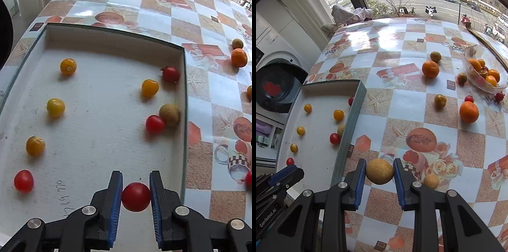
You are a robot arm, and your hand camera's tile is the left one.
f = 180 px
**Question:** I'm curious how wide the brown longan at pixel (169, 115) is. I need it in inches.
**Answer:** Approx. 0.9 inches

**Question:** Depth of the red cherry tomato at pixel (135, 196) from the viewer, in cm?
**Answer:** Approx. 11.0 centimeters

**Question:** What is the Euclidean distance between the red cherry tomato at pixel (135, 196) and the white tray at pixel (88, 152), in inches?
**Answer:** Approx. 3.8 inches

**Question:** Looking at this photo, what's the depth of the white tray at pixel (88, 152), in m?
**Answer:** Approx. 0.189 meters

